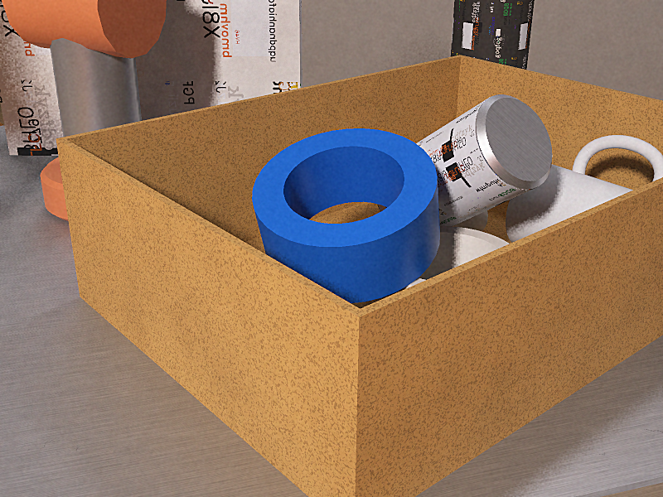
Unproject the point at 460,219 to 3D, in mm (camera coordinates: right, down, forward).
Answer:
(91, -20, 567)

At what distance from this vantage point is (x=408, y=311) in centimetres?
34.7

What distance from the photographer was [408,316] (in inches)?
13.71

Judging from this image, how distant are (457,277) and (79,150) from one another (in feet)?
0.898

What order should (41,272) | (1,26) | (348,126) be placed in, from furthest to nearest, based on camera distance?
1. (1,26)
2. (348,126)
3. (41,272)

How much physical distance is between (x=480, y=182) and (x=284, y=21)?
36.3 centimetres

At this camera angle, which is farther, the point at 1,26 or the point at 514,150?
the point at 1,26

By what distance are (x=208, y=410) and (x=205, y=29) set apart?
461 mm

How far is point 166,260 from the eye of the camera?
0.453 m

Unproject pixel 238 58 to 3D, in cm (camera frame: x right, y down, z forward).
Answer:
(-9.4, -19.2, 81.3)

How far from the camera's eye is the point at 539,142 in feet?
1.732

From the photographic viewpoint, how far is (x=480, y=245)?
559 millimetres

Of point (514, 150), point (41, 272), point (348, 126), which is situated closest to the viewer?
point (514, 150)

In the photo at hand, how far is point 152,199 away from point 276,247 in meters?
0.082

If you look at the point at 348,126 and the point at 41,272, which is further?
the point at 348,126

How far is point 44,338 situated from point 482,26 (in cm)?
57.9

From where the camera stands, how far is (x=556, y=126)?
2.293 feet

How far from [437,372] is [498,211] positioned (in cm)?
36.9

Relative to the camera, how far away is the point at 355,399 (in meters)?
0.346

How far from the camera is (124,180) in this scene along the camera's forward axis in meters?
0.467

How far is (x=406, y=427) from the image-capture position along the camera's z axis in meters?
0.377

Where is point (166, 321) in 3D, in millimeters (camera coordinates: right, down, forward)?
(-98, 44, 477)
